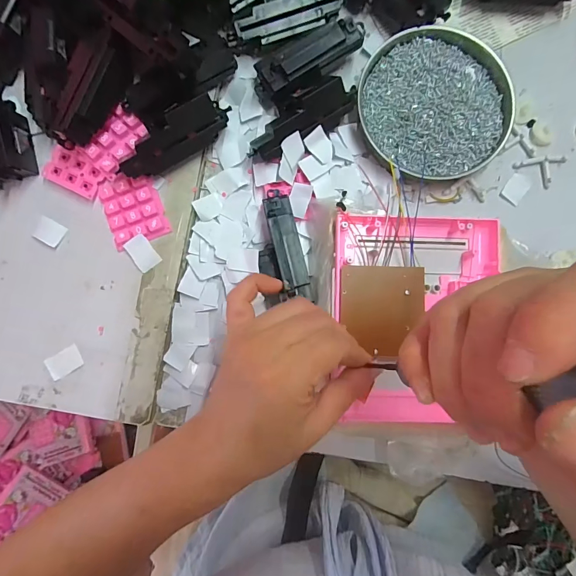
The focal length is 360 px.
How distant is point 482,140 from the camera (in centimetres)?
31.8

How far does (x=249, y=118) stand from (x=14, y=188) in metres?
0.220

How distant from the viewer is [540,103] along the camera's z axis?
34.4 centimetres

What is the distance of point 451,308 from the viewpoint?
0.134 m

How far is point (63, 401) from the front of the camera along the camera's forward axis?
30.9 cm

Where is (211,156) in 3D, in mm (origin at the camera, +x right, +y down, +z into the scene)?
(-70, -120, 329)

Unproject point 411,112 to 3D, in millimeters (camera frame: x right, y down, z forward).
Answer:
(112, -160, 328)

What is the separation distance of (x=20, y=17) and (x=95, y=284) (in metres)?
0.230

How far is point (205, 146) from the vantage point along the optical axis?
1.042 ft

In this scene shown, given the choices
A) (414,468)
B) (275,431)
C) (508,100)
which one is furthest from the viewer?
(508,100)

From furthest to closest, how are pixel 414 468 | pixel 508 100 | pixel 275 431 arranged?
pixel 508 100
pixel 414 468
pixel 275 431

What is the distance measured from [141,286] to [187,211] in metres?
0.077

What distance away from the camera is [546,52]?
348mm

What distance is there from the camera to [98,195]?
0.316 m

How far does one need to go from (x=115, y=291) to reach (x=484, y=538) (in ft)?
1.434

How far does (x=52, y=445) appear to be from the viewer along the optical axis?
0.833m

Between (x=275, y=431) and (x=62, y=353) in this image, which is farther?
(x=62, y=353)

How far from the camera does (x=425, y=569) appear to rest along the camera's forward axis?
248mm

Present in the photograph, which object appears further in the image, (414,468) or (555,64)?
(555,64)

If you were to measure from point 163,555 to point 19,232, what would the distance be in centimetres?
34.4

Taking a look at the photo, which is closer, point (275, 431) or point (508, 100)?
point (275, 431)

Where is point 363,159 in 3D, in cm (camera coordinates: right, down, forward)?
(7.0, -11.9, 33.5)

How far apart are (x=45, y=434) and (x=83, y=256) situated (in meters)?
0.738
